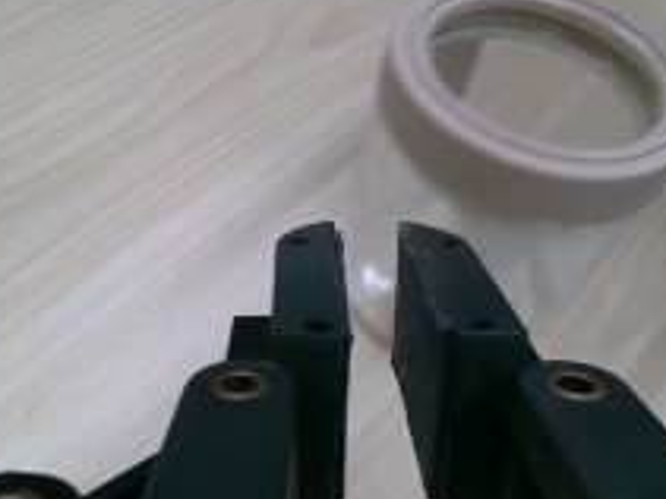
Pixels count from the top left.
Is pixel (440,14) or is pixel (326,112) the farther one from the camera? Tell me briefly.
=> It's pixel (326,112).
What distance is there between pixel (440,14) and pixel (459,143)? Report lengths in m. Tell me briefly.
=> 0.049 m or so.
Please compute the straight-line distance between pixel (658,26) and pixel (326,112). Report lengths in m. Tell me briefly.
=> ~0.200 m
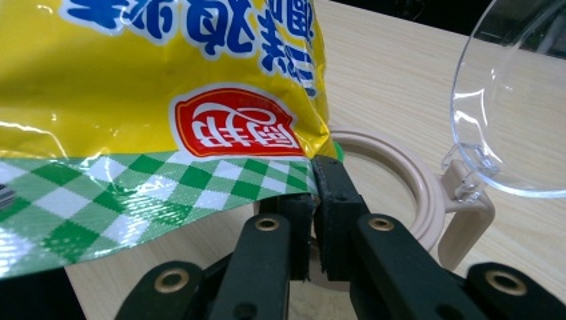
Is pixel (236,227) or is pixel (535,87) the farther one from the camera? Tell me briefly.
=> It's pixel (236,227).
What distance is there between pixel (366,84) and pixel (351,203)? Report lengths in m. Tell me briefly.
=> 0.319 m or so.
Please compute the straight-line distance between pixel (355,14) and pixel (349,95). Report lengths in m. Tell me briefly.
=> ~0.300 m
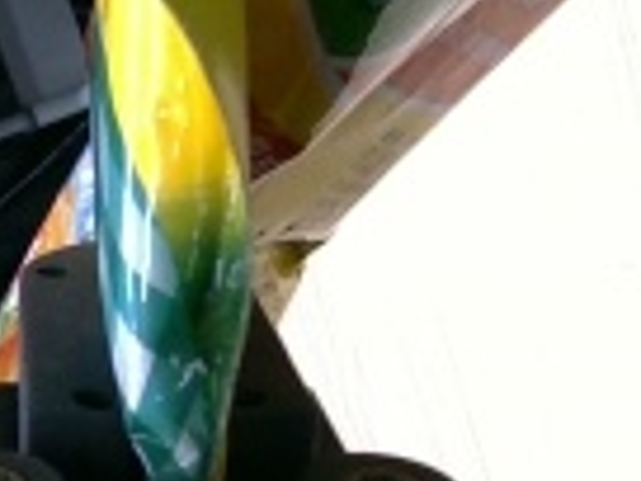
Is pixel (435,299) or is pixel (605,304) the farther one from the camera? Tell me briefly.
=> It's pixel (435,299).
What distance is there between pixel (586,261) and pixel (435,299)? Report lengths in m. Tell me briefly.
=> 0.096 m or so.
Please compute the straight-line distance between pixel (501,200) and pixel (605,304). Report lengths in m. Tell me briefly.
=> ~0.053 m
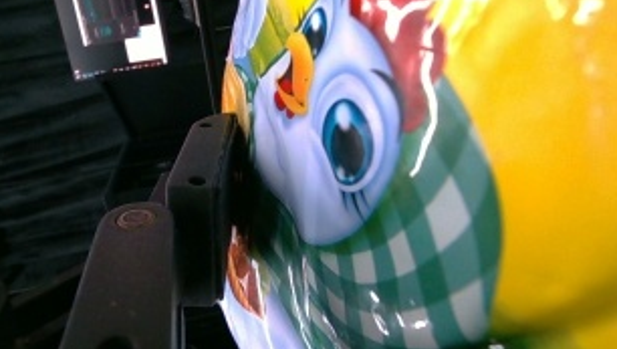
Is pixel (295,228) or is pixel (95,142) the farther one from the camera? Tell me briefly.
=> It's pixel (95,142).
What distance is there between pixel (9,214) and pixel (23,105)? Report lengths in m. Tell me briefly.
=> 0.611 m or so.
Please compute the straight-line distance between pixel (89,174) and pixel (295,228). Report lengths in m. Tell me briefly.
=> ~2.367 m
